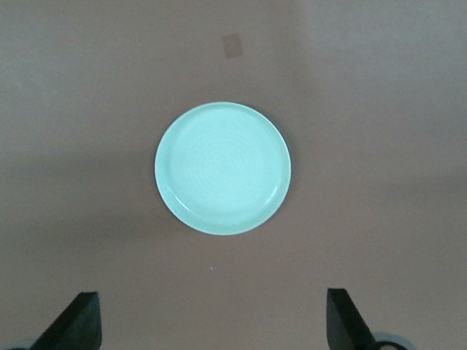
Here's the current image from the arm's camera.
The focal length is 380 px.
How far is the mint-green plate near x=222, y=158 from where the picture was taken? Report lengths in cm. No need to be exact. Leave out the unit.
=> 53
The mint-green plate near x=222, y=158: how wide? Report lengths in cm. No need to be exact. Leave out the unit.
=> 19
